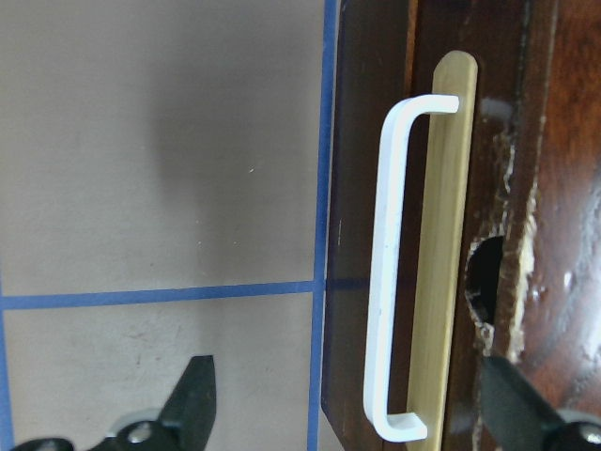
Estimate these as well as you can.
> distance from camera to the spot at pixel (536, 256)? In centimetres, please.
Somewhere near 16.2 centimetres.
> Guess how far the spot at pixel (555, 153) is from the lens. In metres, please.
Roughly 0.156 metres from the viewpoint.
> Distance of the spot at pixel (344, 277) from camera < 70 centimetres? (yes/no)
yes
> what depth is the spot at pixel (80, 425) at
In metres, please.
0.331 metres.
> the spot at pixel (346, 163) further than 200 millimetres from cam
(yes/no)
yes
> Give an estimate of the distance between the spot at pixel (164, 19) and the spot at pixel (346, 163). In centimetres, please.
Straight line: 16.3 centimetres.
